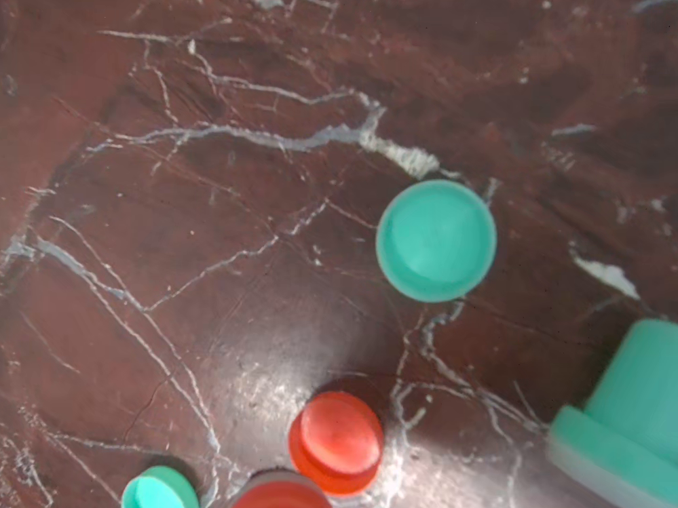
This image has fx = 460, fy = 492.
Query: How wide is the teal cap near (436, 235) where the fingers would close on it (millimetres)? Answer in JSON.
Result: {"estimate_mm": 27}
